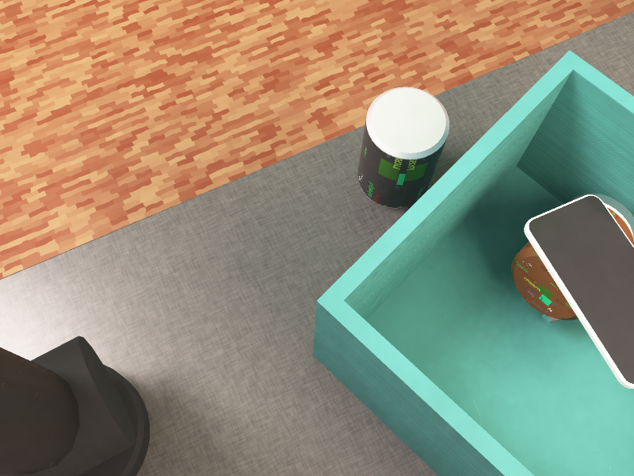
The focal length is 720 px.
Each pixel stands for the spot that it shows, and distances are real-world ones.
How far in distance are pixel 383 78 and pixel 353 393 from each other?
1.056 m

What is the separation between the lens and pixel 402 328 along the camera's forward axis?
2.204ft

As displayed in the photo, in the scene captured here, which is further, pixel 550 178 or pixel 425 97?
pixel 550 178

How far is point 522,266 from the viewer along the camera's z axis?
2.064ft

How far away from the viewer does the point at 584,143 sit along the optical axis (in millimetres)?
638

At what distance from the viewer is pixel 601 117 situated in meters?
0.599

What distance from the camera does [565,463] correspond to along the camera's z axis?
2.063 ft

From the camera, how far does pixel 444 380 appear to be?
654 mm

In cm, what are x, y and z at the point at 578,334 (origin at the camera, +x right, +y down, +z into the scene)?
(24.5, 9.0, 67.3)

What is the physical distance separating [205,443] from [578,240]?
36.3cm

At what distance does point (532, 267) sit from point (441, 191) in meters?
0.138

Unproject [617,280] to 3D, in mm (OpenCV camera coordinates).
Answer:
(243, 34, 579)

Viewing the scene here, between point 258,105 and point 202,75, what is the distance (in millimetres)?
145

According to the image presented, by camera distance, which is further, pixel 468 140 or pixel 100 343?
pixel 468 140

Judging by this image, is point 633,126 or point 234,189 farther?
point 234,189

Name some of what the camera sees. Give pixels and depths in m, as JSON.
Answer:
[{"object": "can", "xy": [402, 146], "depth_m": 0.622}]

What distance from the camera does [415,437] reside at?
58.4 centimetres

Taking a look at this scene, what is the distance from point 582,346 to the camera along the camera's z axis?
66.9cm
